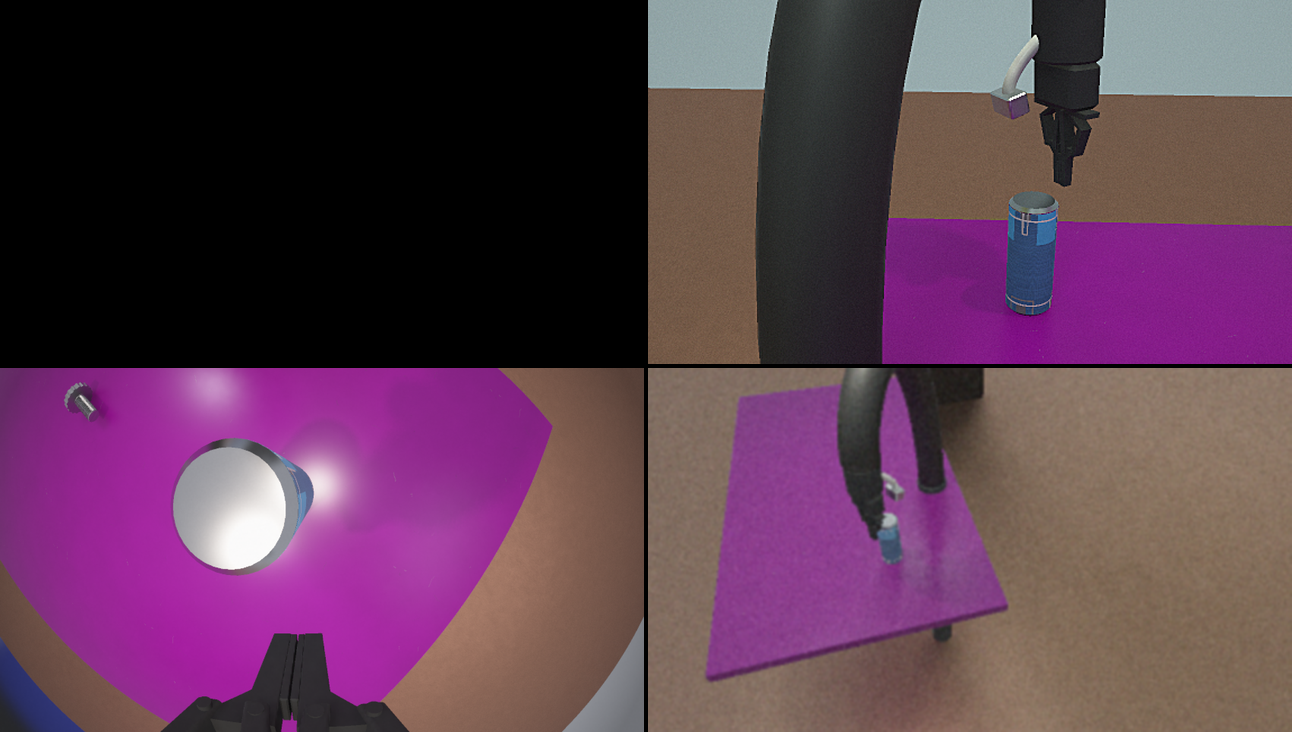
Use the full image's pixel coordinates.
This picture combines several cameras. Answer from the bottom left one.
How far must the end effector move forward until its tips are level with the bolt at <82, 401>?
About 107 mm along the axis.
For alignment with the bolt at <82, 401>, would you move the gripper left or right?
left
